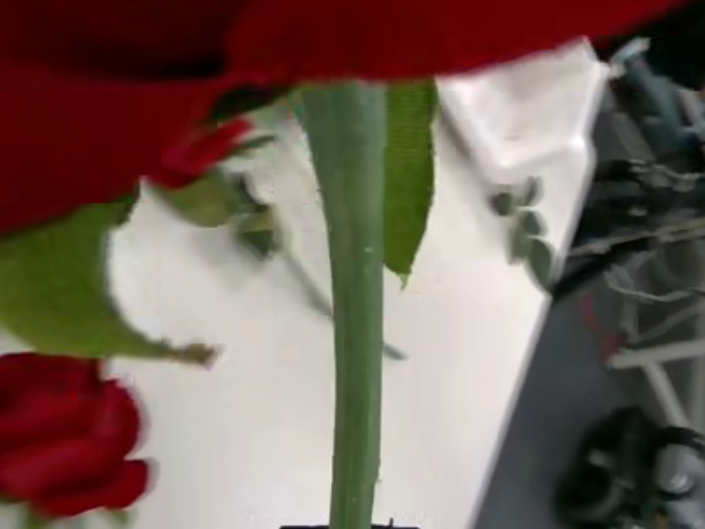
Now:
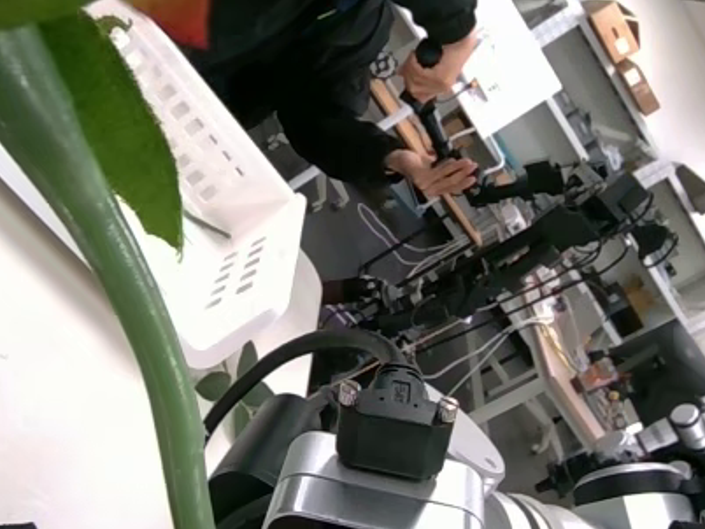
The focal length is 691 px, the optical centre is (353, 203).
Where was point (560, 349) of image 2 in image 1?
out of view
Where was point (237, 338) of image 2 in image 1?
[529, 167]
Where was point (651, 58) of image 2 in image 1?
out of view
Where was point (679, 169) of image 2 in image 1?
out of view
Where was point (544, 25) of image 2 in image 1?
out of view
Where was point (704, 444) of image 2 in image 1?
out of view
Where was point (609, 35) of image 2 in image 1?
out of view
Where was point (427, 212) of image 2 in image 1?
[689, 137]
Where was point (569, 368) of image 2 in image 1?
out of view
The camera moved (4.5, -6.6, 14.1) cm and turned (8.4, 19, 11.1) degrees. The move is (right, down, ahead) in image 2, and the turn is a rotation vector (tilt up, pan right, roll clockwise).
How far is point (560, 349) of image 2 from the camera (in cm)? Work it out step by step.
Match in image 1: out of view, so can't triangulate
Depth by eye: about 302.8 cm
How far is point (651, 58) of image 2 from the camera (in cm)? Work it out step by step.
Match in image 1: out of view, so can't triangulate
Depth by eye: about 514.8 cm
